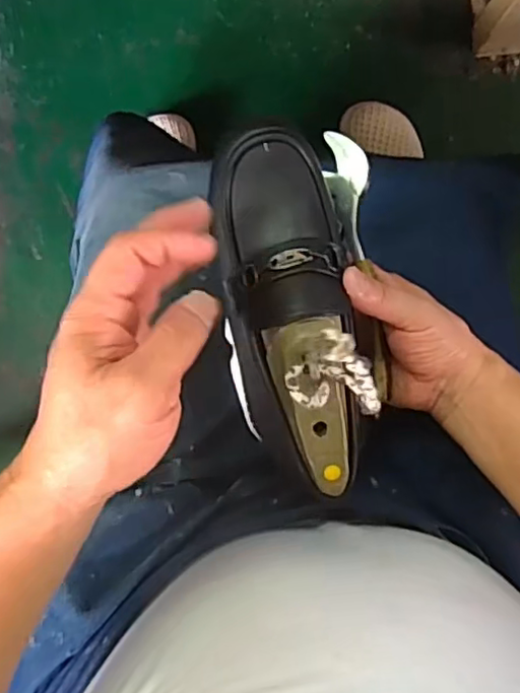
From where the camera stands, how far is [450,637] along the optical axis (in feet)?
1.01

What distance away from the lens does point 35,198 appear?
1.02 metres

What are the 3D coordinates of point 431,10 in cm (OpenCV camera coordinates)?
(26.9, -52.7, 97.2)

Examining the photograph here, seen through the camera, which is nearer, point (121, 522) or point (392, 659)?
point (392, 659)

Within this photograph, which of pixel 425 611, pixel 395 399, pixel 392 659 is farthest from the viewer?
pixel 395 399

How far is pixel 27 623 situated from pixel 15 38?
949 mm

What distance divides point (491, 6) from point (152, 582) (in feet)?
2.83

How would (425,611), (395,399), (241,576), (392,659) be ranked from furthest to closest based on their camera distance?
1. (395,399)
2. (241,576)
3. (425,611)
4. (392,659)

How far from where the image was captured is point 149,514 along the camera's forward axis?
45.0 centimetres

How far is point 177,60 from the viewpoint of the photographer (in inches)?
39.34

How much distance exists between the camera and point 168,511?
1.487 ft

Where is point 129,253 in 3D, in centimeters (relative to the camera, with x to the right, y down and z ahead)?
(-6.0, -4.4, 30.2)

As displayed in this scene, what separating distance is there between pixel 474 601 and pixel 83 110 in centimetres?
92.1

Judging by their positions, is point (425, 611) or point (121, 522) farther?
point (121, 522)

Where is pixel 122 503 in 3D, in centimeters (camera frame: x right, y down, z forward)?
(-9.0, 10.4, 44.6)

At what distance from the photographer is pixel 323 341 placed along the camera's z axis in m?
0.28

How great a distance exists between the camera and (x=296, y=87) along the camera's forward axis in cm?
101.0

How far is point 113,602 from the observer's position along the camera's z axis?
1.411 ft

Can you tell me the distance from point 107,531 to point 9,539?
0.16m

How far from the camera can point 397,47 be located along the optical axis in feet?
3.26

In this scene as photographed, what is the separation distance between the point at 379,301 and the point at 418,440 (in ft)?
0.38

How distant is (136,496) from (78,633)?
0.09 m

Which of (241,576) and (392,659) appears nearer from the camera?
(392,659)
